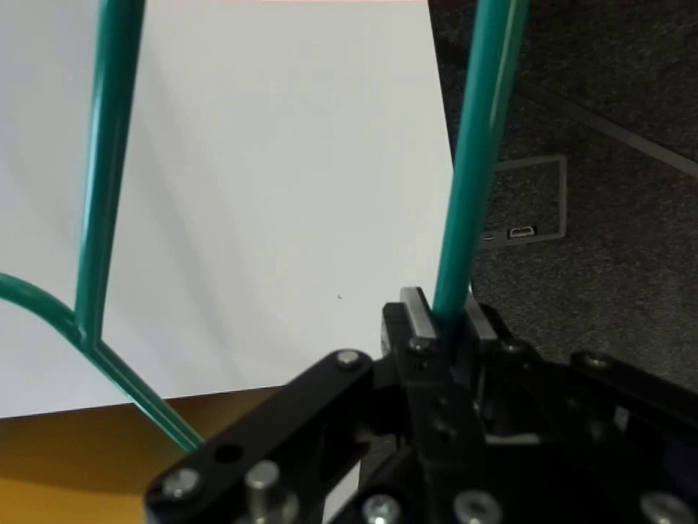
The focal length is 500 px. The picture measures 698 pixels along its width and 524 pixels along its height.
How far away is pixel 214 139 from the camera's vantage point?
0.34 meters

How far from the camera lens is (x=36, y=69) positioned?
1.082 ft

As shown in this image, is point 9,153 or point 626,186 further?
point 626,186

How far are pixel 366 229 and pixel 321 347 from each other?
0.13 meters

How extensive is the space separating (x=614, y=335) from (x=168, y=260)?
1.27m

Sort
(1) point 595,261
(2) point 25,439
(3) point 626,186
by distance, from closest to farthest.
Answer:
(2) point 25,439
(3) point 626,186
(1) point 595,261

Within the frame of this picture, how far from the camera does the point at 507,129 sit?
41.82 inches

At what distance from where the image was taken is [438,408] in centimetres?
9.8

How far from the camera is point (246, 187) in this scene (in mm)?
363

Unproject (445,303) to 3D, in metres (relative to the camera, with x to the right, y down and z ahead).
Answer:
(0.029, 0.012, 0.149)

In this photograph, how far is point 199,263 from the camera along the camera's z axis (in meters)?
0.40

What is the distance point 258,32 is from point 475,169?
0.23 meters

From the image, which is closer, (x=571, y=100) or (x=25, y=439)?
(x=25, y=439)

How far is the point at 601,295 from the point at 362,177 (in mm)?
1122

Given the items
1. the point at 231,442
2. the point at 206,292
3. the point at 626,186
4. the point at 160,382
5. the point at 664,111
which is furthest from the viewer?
the point at 626,186

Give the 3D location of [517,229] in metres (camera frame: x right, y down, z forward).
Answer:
(0.399, -0.077, 1.189)

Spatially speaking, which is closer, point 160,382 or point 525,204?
point 160,382

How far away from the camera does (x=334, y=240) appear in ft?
1.25

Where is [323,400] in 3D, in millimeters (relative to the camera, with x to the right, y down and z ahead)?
(-6, 30, 106)

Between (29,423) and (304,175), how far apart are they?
1.977ft

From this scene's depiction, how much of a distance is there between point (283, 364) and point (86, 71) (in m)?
0.28

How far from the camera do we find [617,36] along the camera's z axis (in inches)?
37.44

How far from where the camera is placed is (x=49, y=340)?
470mm
